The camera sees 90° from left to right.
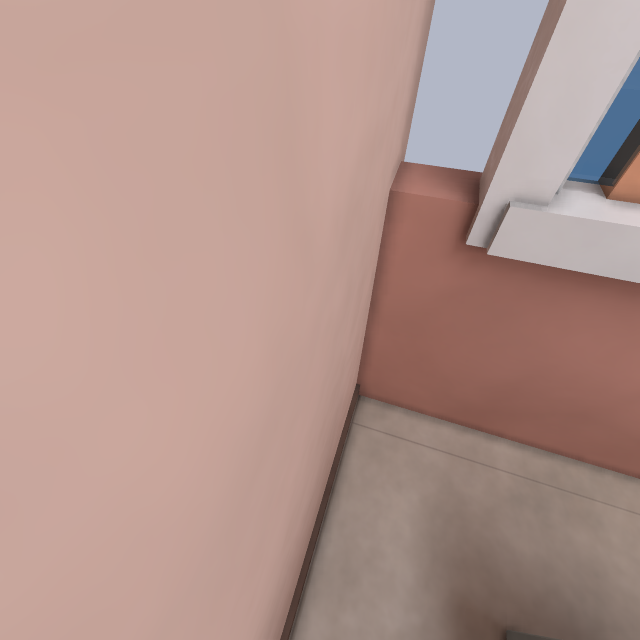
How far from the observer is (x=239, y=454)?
0.188 m

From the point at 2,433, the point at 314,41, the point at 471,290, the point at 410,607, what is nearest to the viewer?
the point at 2,433

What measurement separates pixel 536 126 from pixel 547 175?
0.264 feet

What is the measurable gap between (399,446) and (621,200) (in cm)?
91.9

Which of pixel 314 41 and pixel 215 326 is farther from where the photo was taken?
pixel 314 41

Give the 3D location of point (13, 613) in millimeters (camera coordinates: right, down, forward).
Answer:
(-69, 67, 73)

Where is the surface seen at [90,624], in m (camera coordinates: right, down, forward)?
(-0.071, 0.094, 0.099)

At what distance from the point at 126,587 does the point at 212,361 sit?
82 mm

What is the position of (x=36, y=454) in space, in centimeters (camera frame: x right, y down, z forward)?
(-6.1, 2.9, 6.9)

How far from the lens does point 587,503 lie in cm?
103.0

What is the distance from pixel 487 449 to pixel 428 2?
1229 millimetres

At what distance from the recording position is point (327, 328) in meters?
0.360

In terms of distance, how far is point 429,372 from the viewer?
1.027 meters

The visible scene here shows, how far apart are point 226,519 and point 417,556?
3.287ft

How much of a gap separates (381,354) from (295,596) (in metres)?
0.688

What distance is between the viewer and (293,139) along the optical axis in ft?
0.502

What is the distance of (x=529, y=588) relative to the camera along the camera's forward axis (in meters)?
0.894

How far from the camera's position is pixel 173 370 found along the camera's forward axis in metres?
0.107

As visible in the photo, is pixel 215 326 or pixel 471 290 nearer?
pixel 215 326

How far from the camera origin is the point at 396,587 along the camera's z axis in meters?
0.895

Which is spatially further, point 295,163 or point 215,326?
point 295,163

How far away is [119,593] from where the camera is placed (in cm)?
10.9

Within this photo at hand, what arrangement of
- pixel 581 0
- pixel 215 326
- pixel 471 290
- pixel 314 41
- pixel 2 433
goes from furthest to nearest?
pixel 471 290 → pixel 581 0 → pixel 314 41 → pixel 215 326 → pixel 2 433
